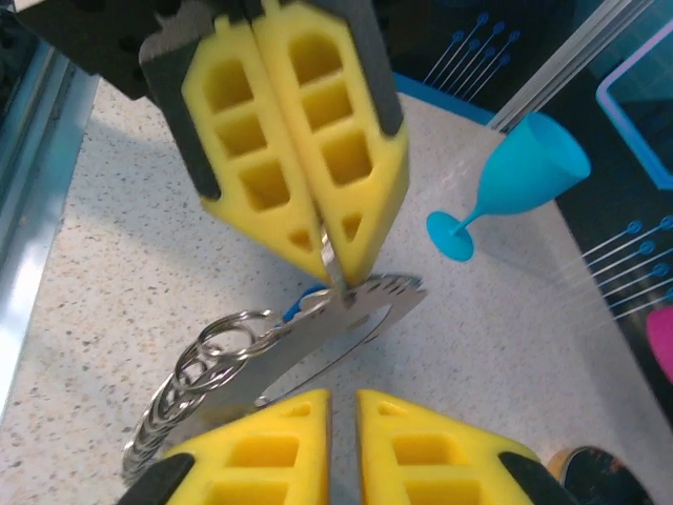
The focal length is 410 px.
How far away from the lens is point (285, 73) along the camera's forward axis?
90mm

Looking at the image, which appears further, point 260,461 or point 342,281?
point 342,281

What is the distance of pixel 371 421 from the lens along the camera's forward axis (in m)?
0.074

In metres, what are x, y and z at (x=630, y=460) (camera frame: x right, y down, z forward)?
(0.330, 0.230, 0.460)

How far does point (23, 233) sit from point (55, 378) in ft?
0.368

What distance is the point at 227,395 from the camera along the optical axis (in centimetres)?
12.7

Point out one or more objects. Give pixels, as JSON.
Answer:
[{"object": "keyring", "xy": [315, 337]}]

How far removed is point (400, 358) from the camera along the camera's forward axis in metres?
0.383

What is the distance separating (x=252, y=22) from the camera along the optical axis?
0.089m

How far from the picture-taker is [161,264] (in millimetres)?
322

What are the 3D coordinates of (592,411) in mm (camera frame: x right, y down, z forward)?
(295, 180, 472)

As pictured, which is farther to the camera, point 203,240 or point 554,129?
point 554,129

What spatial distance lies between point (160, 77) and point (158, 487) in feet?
0.269

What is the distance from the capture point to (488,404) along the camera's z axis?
1.329 ft

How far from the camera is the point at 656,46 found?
0.623 meters

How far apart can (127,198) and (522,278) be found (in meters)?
0.477

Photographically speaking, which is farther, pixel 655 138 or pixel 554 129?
pixel 655 138

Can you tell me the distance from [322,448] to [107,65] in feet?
0.367
